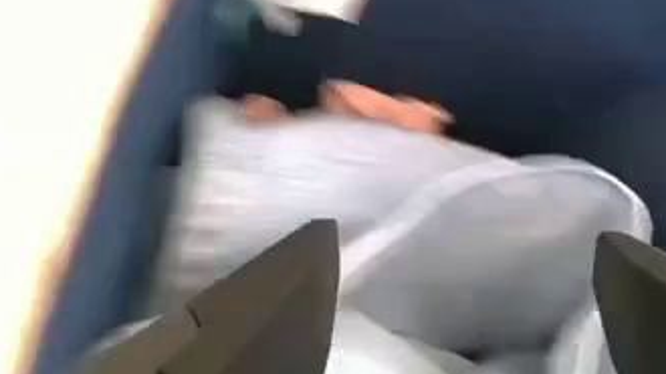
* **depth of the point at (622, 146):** 339 millimeters
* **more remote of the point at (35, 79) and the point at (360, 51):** the point at (35, 79)
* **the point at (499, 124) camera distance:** 355 millimeters
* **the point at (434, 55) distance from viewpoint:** 303 millimeters
